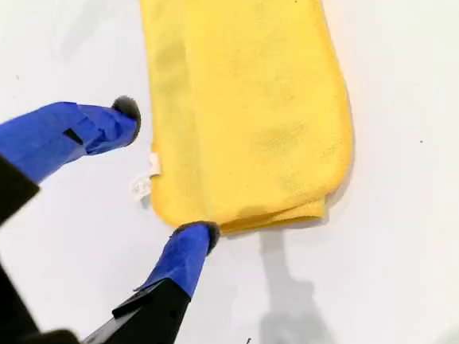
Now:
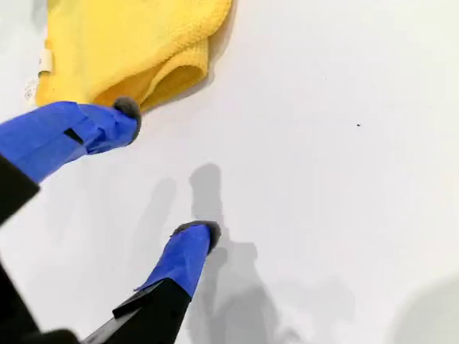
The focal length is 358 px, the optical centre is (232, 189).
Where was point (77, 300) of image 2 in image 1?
hidden
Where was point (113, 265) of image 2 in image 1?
hidden
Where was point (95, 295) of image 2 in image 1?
hidden
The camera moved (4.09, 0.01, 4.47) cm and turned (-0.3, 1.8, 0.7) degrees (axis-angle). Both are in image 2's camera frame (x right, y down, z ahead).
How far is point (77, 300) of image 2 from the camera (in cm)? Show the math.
Match in image 1: hidden, so can't triangulate
Depth by eye ≈ 23.8 cm
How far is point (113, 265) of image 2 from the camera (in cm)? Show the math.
Match in image 1: hidden, so can't triangulate
Depth by eye ≈ 22.1 cm
